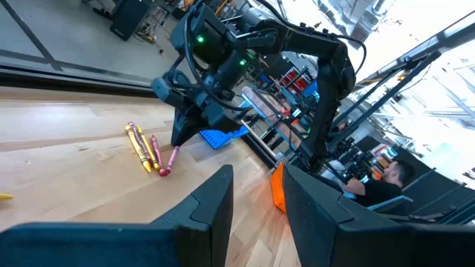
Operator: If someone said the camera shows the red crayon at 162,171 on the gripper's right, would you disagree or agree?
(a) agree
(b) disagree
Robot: b
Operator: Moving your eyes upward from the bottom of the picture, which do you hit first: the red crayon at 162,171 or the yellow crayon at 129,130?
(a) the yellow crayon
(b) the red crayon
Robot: b
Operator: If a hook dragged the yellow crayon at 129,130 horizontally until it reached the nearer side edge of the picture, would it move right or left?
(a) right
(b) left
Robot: b
